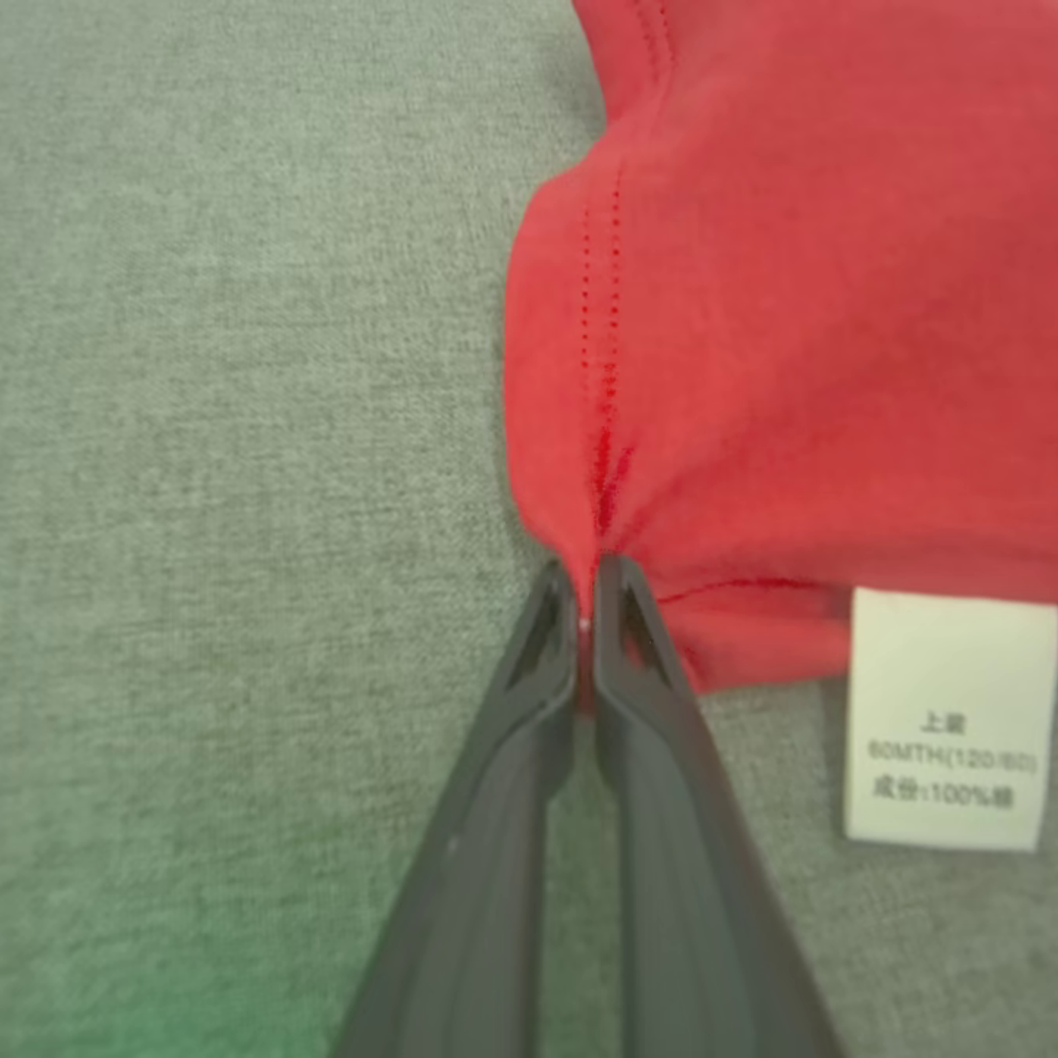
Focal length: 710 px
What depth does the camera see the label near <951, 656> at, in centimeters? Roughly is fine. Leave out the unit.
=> 9
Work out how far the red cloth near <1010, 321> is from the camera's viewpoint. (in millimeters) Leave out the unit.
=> 107
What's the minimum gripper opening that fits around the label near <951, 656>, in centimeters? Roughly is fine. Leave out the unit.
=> 3
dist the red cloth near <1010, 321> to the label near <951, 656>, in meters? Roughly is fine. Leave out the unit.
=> 0.05
